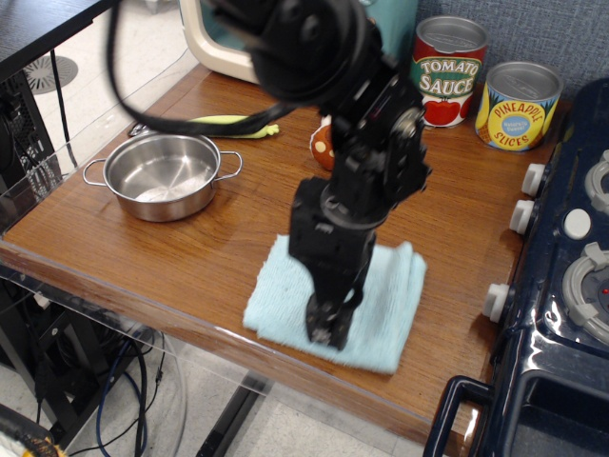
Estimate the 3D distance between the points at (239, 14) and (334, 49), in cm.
3.6
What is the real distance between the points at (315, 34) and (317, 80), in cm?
1.8
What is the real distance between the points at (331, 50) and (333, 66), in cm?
0.5
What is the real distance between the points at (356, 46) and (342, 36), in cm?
0.7
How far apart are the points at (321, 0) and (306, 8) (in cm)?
0.7
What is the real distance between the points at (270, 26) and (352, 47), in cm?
3.7
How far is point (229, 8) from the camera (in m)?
0.185
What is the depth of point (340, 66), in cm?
20.4
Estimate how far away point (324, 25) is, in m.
0.195
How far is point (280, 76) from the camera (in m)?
0.209
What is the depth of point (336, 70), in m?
0.205
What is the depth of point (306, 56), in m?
0.196
